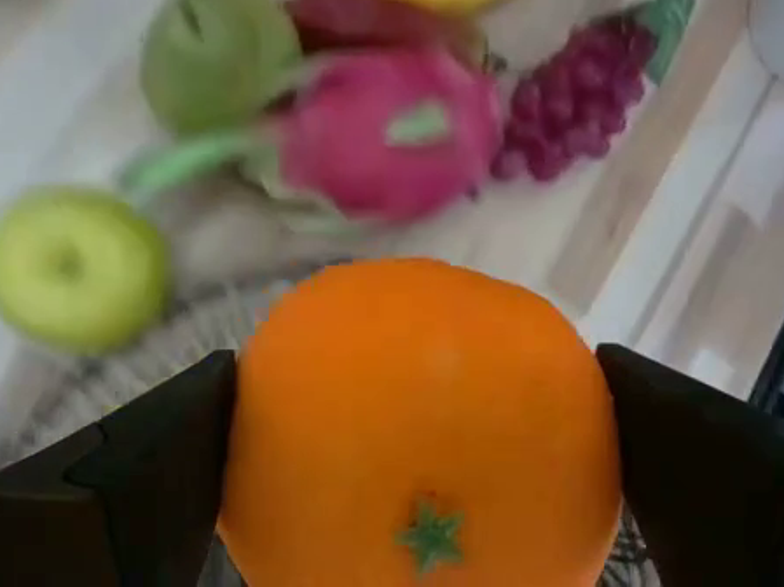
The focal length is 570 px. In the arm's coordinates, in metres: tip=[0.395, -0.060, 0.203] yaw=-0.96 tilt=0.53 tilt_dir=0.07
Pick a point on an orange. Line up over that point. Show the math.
Orange: at (425, 474)
Going straight down, the gripper lands at: (410, 376)
Gap right in the picture ≈ -0.008 m (measured parallel to the ground, though from here the point appears right of the landing spot)
Gap up in the picture ≈ -0.011 m
Picture right, in the arm's axes = (cos(yaw), sin(yaw)) = (cos(-0.96), sin(-0.96)) = (0.574, -0.819)
Picture up, in the arm's axes = (-sin(yaw), cos(yaw)) = (0.819, 0.574)
Move = gap right × picture right + gap up × picture up = -0.008 × (0.574, -0.819) + (-0.011) × (0.819, 0.574) = (-0.014, 0.000) m
Target = tip + move = (0.395, -0.060) + (-0.014, 0.000) = (0.381, -0.060) m
Length of the move = √((-0.014)² + 0.000²) = 0.014 m
Lined up to begin with (within 0.02 m)? 0.014 < 0.02, so yes
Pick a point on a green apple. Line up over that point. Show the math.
Green apple: at (75, 278)
Going straight down, the gripper lands at: (410, 376)
Gap right in the picture ≈ -0.086 m
Gap up in the picture ≈ 0.030 m
Picture right, in the arm's axes = (cos(yaw), sin(yaw)) = (cos(-0.96), sin(-0.96)) = (0.574, -0.819)
Picture up, in the arm's axes = (-sin(yaw), cos(yaw)) = (0.819, 0.574)
Move = gap right × picture right + gap up × picture up = -0.086 × (0.574, -0.819) + 0.030 × (0.819, 0.574) = (-0.025, 0.088) m
Target = tip + move = (0.395, -0.060) + (-0.025, 0.088) = (0.370, 0.028) m
Length of the move = √((-0.025)² + 0.088²) = 0.091 m
Lined up to begin with (within 0.02 m)? 0.091 ≥ 0.02, so no
